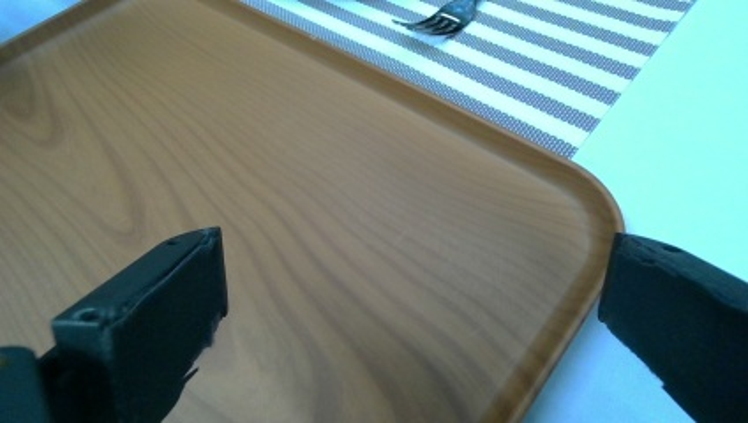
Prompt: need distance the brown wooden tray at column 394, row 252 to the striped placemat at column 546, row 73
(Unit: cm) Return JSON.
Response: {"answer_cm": 13.4}

